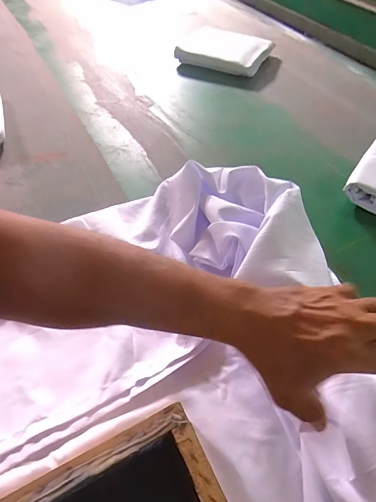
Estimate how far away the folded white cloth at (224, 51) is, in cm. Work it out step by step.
Edge pixels: (180, 41), (265, 60)
Physical size: about 25.9 cm
Apparent size = sqrt((265 - 180)^2 + (60 - 41)^2) = 87 px
Focal length: about 350 px
Distance from the camera = focal length * physical size / apparent size = 350 * 25.9 / 87 = 104.2 cm
